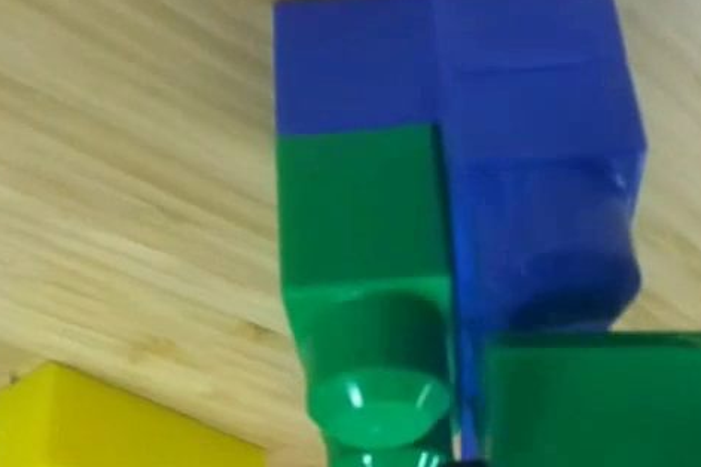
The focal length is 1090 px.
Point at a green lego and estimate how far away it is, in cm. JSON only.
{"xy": [360, 180], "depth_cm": 20.8}
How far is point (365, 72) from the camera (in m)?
0.221
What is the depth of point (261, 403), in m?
0.391
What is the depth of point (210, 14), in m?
0.237
